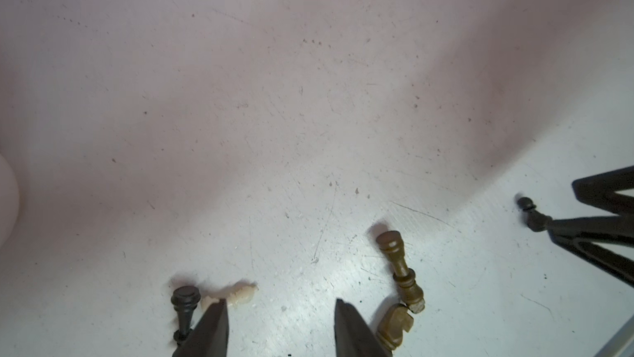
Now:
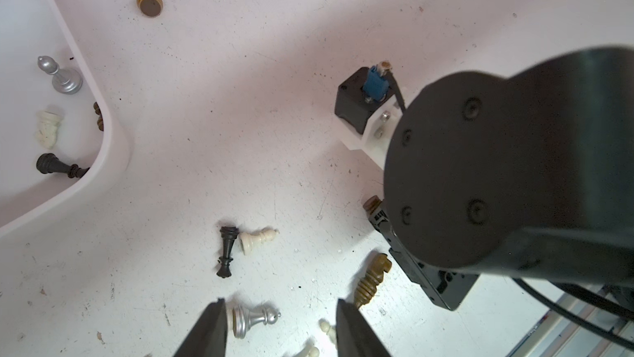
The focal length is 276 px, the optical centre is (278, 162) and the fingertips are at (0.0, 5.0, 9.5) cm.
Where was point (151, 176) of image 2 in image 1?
[61, 222]
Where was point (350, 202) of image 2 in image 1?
[358, 235]
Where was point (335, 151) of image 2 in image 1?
[335, 162]
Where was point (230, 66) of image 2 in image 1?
[169, 34]
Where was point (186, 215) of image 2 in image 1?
[123, 275]
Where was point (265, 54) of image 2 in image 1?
[225, 11]
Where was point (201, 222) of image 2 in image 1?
[146, 282]
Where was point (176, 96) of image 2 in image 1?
[86, 91]
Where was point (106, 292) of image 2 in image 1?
out of view
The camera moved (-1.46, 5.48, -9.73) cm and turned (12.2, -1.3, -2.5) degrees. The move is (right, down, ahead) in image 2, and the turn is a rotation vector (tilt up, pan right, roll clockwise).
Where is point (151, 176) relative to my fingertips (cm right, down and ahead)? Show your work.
Same point in image 1: (61, 222)
Lens distortion: small
Without the rotation = (61, 222) rotated by (-12.2, 1.3, 2.5) degrees = (53, 276)
Parallax in y = 276 - 176 = 100 px
Pixels from centre = 276 - 162 = 114 px
Depth = (focal length * move down - pixels from centre * move ahead) / parallax = (276 * 5.48 - 114 * (-9.73)) / 100 = (1512.48 - (-1109.22)) / 100 = 2621.7 / 100 = 26.2 cm
Right of the camera = (x - centre x) * depth / focal length = (151 - 278) * 26.2 / 276 = -12.1 cm
Down from the camera = (y - centre y) * depth / focal length = (176 - 162) * 26.2 / 276 = 1.3 cm
From the fingertips = (right, down, depth) - fingertips = (-12.1, 1.3, 26.2) - (0.0, 5.0, 9.5) = (-12.1, -3.7, 16.7) cm
Between the fingers? no
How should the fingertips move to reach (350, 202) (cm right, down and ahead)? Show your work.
Same point in image 1: (358, 235)
Lens distortion: small
Without the rotation = (358, 235) rotated by (-12.2, 1.3, 2.5) degrees = (367, 308)
Parallax in y = 308 - 202 = 106 px
Pixels from centre = 308 - 162 = 146 px
Depth = (focal length * move down - pixels from centre * move ahead) / parallax = (276 * 5.48 - 146 * (-9.73)) / 106 = (1512.48 - (-1420.58)) / 106 = 2933.06 / 106 = 27.7 cm
Right of the camera ~ 7.2 cm
Down from the camera ~ 3.8 cm
From the fingertips = (right, down, depth) - fingertips = (7.2, 3.8, 27.7) - (0.0, 5.0, 9.5) = (7.2, -1.2, 18.2) cm
Between the fingers? no
